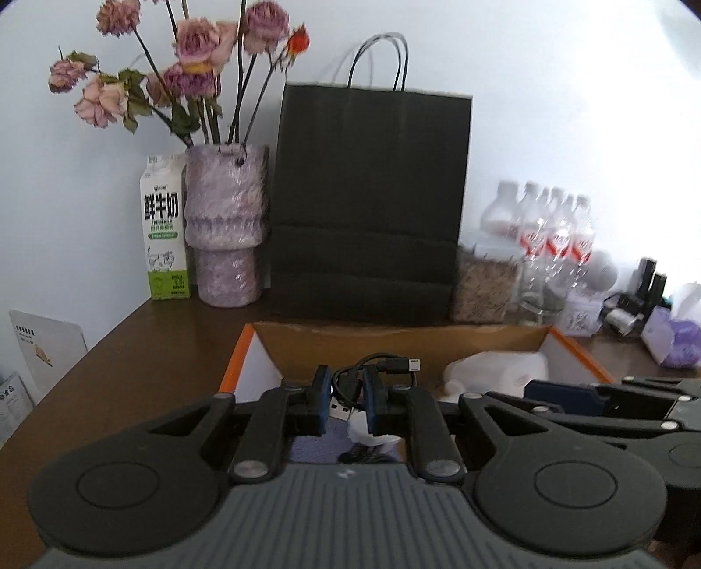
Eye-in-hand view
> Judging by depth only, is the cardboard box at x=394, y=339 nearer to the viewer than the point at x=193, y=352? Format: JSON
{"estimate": true}
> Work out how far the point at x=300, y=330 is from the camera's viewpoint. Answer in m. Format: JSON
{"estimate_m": 0.301}
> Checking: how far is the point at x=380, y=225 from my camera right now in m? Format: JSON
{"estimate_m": 0.428}
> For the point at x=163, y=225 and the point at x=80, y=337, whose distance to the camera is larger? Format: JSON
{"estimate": "point at x=80, y=337"}
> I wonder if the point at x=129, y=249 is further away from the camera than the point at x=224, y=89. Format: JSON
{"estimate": true}
